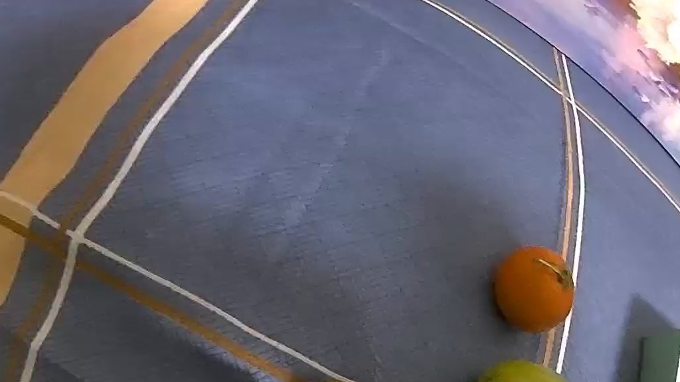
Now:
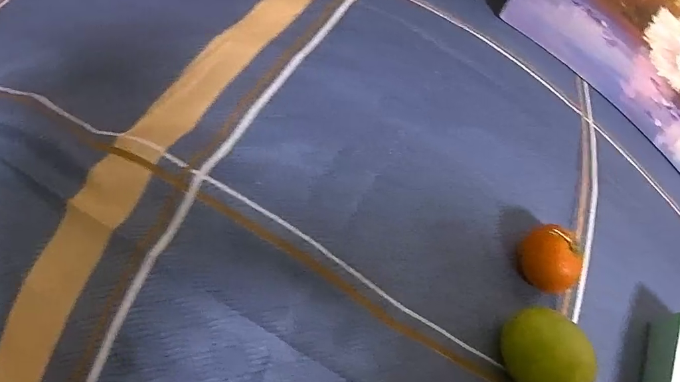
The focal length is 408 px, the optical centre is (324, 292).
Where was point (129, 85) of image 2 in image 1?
[3, 121]
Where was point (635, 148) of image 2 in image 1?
[622, 130]
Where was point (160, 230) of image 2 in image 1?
[39, 313]
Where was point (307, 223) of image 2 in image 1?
[214, 284]
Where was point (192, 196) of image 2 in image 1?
[72, 266]
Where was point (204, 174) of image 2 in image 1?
[81, 236]
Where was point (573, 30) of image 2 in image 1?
out of view
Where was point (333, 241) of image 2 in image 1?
[248, 304]
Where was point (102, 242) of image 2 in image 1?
out of view
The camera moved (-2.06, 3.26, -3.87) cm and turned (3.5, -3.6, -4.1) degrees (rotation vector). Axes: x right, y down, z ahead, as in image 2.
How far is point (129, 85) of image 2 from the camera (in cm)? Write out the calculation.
Match in image 1: (3, 121)
Lens distortion: too large to triangulate
Depth: about 16.8 cm
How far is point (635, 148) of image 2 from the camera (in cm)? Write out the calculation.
Match in image 1: (622, 130)
Lens distortion: too large to triangulate
Depth: about 27.2 cm
